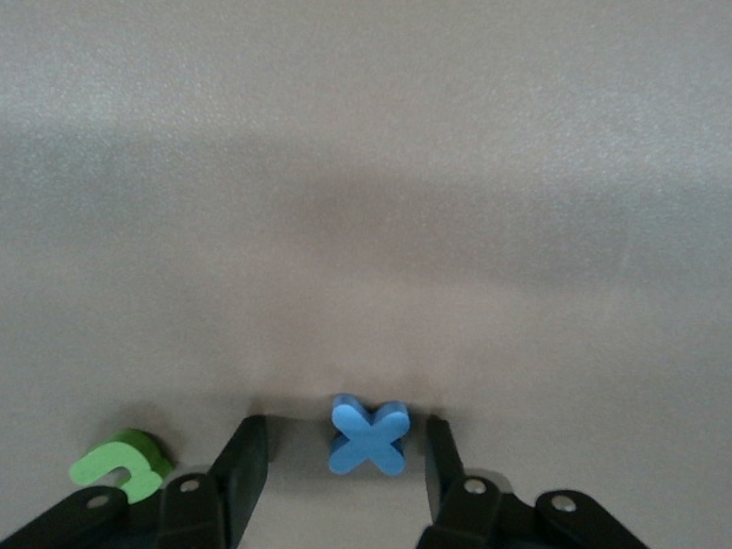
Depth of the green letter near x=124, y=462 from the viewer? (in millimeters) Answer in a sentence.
In this image, the depth of the green letter near x=124, y=462 is roughly 148 millimeters.
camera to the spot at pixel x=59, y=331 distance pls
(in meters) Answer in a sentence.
The range from the camera to the spot at pixel x=59, y=331 is 0.147 meters.
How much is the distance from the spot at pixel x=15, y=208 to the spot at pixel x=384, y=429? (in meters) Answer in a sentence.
Going straight from the spot at pixel x=15, y=208 to the spot at pixel x=384, y=429 covers 0.127 meters.
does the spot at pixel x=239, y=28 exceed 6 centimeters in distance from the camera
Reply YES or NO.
YES
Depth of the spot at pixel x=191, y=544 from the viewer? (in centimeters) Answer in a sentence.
In camera coordinates, the spot at pixel x=191, y=544 has a depth of 8.7 centimeters.
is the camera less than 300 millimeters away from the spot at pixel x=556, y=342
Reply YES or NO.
YES
